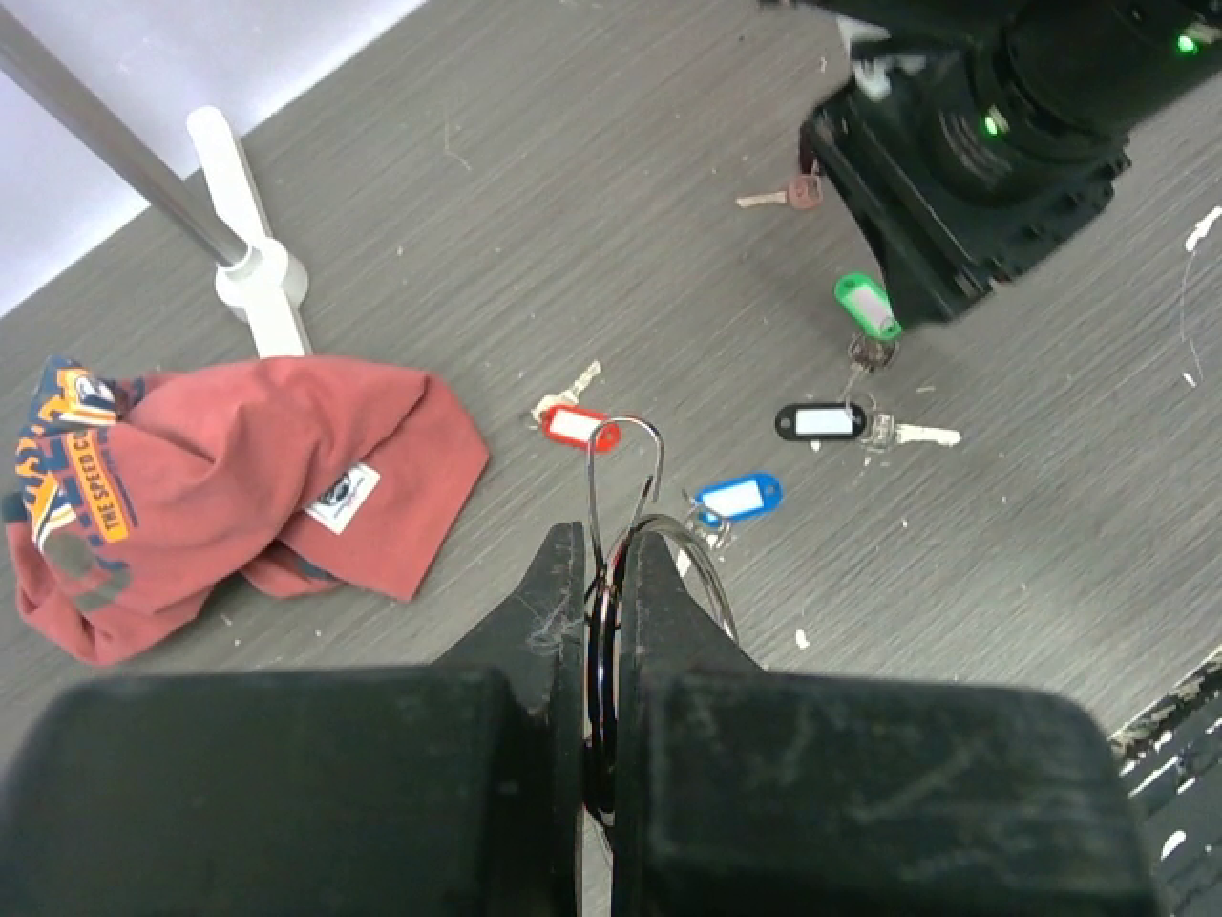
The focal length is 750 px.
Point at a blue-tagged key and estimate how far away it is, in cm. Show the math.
Pixel: (753, 495)
Edges: (706, 508), (782, 487)
Size in the image = sqrt((782 - 706)**2 + (508 - 487)**2) = 79 px
Physical size ~ 4.2 cm
Distance from the camera = focal length * physical size / size in the image = 750 * 4.2 / 79 = 39.9 cm
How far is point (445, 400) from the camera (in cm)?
42.7
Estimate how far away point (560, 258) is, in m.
0.494
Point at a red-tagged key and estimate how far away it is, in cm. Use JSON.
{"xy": [569, 425], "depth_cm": 44.3}
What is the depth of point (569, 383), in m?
0.458
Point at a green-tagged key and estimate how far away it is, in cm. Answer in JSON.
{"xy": [860, 295], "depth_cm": 43.0}
